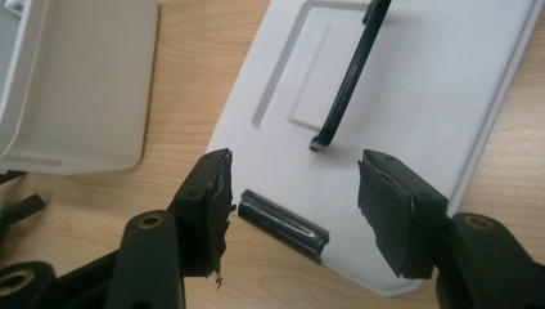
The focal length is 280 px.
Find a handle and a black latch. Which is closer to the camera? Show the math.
Handle: at (351, 71), depth: about 15.1 cm
Black latch: at (283, 224), depth: about 18.7 cm
Comparison: 15.1 < 18.7
Closer to the camera: handle
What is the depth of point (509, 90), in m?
0.172
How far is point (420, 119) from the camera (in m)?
0.165
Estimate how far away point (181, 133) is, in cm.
28.8
